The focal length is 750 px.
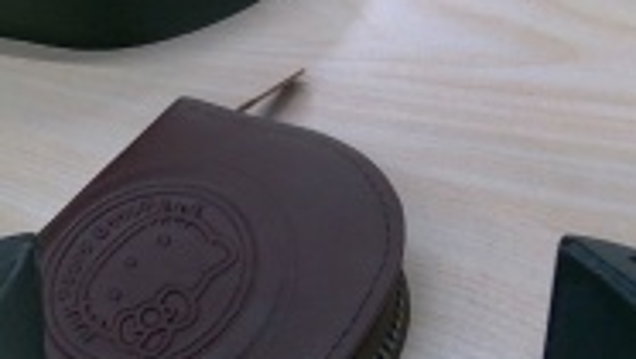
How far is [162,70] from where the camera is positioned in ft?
0.790

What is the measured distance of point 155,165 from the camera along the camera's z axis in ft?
0.578

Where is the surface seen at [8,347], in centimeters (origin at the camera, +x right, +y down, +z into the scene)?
(-3.5, 1.9, 8.0)

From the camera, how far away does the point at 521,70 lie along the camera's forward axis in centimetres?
21.0

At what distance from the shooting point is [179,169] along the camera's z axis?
173 millimetres

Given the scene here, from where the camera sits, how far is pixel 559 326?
0.326ft

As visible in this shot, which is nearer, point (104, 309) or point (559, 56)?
point (104, 309)

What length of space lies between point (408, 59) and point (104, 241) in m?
0.105

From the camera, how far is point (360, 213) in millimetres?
155

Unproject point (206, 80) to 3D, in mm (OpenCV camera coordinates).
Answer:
(-35, -31, 233)

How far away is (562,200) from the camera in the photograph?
0.181 m

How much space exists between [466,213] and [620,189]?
0.113 ft

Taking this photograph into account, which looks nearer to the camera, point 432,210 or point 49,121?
point 432,210

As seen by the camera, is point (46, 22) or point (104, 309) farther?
point (46, 22)

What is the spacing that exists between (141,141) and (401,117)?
71mm

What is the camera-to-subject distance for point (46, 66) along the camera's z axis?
0.836ft

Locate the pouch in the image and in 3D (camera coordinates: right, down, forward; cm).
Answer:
(227, 319), at (-1.8, 2.8, 14.5)
